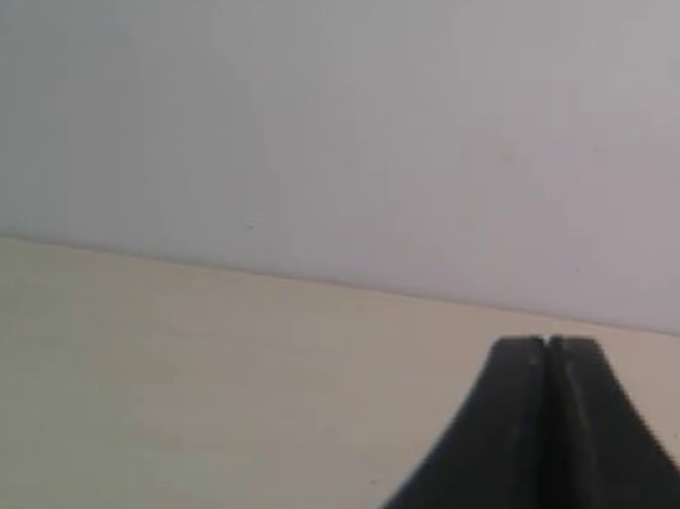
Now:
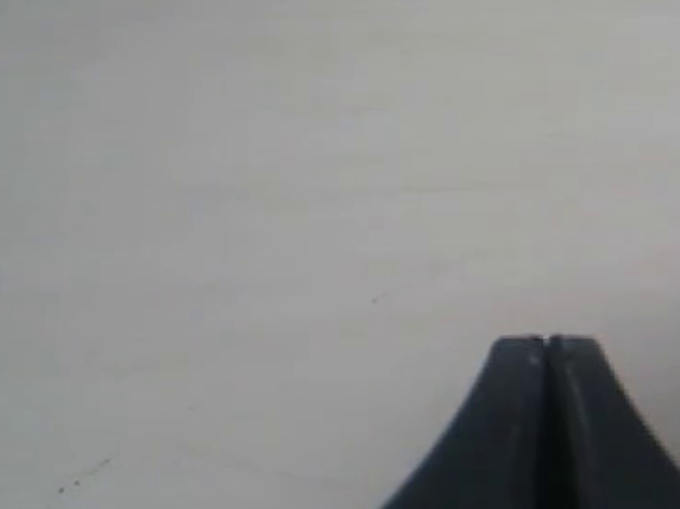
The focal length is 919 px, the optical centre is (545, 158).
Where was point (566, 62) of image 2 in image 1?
[405, 429]
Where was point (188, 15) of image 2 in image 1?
[32, 317]
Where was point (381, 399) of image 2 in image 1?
out of view
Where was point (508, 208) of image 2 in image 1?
out of view
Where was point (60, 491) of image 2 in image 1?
out of view
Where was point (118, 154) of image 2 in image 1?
out of view
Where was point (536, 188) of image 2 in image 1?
out of view
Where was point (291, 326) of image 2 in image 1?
out of view
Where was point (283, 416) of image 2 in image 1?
out of view
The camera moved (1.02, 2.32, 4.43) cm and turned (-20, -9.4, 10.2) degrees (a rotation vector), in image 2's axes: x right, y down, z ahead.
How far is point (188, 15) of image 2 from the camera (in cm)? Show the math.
Match in image 1: (32, 317)
Lens distortion: too large to triangulate
Depth ≈ 58.0 cm
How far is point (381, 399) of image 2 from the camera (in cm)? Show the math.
Match in image 1: out of view, so can't triangulate
Depth ≈ 33.6 cm
